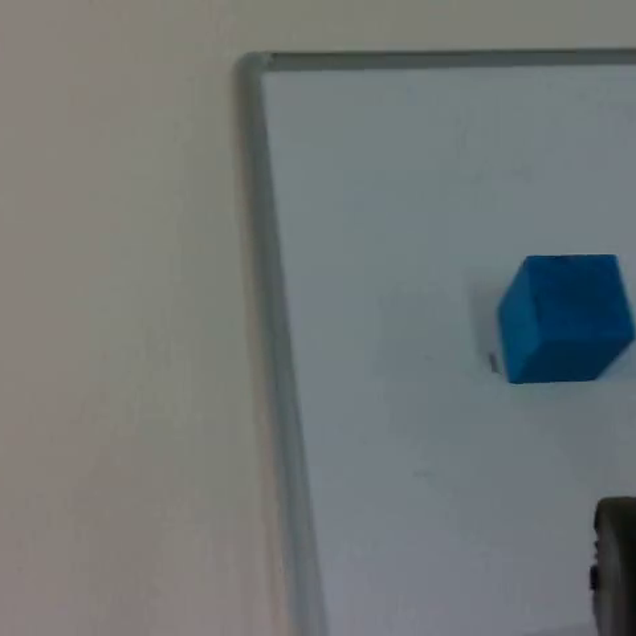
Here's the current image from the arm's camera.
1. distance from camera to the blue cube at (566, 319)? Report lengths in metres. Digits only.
0.398
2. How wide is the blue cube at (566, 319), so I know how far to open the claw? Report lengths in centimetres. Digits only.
7.3
